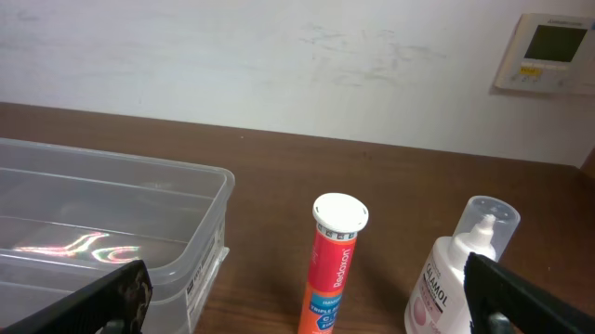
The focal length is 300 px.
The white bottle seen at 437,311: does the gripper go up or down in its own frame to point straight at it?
The gripper should go down.

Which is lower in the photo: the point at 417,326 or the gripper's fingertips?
The point at 417,326 is lower in the photo.

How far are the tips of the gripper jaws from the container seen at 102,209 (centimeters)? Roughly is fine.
It measures 31 cm.

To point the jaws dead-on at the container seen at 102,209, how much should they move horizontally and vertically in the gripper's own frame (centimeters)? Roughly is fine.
The gripper should go 21 cm to the left and 10 cm down.

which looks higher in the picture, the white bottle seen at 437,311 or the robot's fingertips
The robot's fingertips are higher in the picture.

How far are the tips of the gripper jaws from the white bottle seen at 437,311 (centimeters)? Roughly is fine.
It measures 18 cm.

